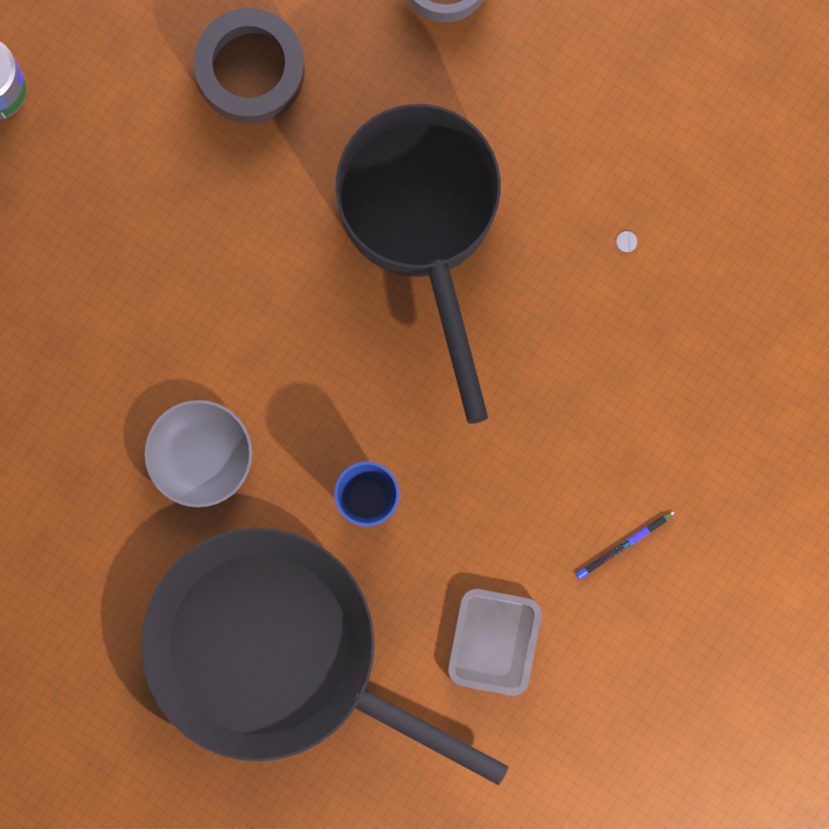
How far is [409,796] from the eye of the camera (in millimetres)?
3443

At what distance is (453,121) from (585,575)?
0.492 meters

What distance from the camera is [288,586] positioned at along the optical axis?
11.338 feet

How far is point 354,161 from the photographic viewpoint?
3.493 meters

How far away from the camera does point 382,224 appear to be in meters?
3.488

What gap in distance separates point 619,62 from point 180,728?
838mm

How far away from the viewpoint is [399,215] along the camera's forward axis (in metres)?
3.489

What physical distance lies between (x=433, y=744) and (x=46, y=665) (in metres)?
0.415

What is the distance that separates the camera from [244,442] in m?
3.453

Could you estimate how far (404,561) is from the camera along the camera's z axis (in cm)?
346.3

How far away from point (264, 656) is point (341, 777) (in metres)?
0.148

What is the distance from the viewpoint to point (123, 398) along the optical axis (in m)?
3.474

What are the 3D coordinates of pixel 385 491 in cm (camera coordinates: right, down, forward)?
(-3.0, 8.0, 345.8)

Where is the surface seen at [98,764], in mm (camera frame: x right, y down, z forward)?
(-328, 364, 3442)
